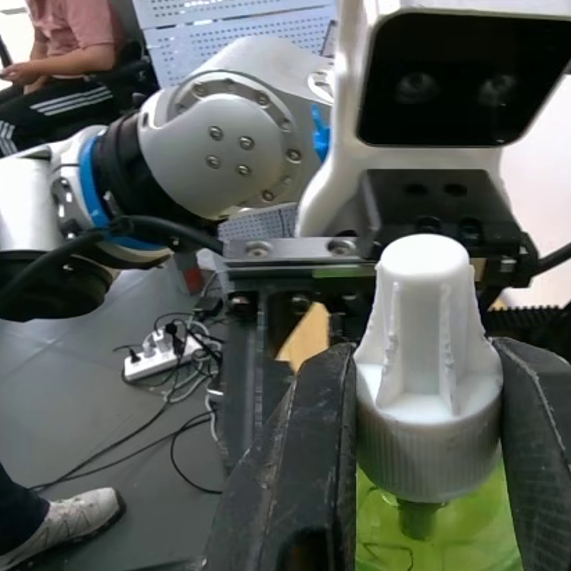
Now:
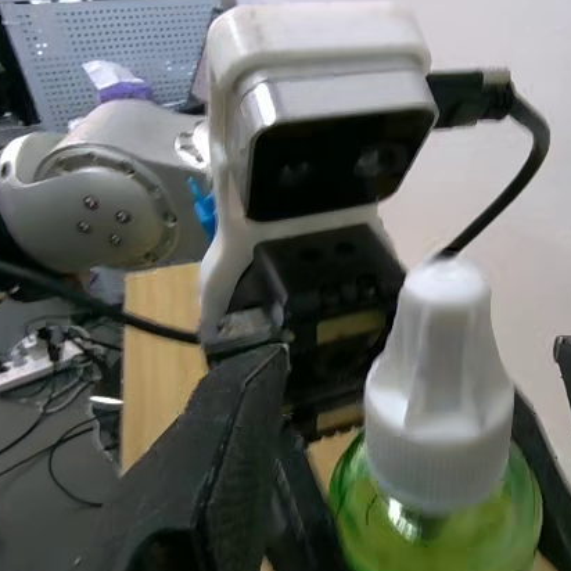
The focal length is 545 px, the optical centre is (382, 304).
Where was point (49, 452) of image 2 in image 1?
[171, 438]
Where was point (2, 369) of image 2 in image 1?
[135, 359]
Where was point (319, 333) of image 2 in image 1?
hidden
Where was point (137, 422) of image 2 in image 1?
hidden
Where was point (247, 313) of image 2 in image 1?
moved
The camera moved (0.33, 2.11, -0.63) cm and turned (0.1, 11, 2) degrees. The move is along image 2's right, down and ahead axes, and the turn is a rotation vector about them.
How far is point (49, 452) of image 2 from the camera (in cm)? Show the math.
Match in image 1: (171, 438)
Lens distortion: too large to triangulate
Depth ≈ 118.5 cm
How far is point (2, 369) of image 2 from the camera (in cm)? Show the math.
Match in image 1: (135, 359)
Lens distortion: too large to triangulate
Depth ≈ 133.6 cm
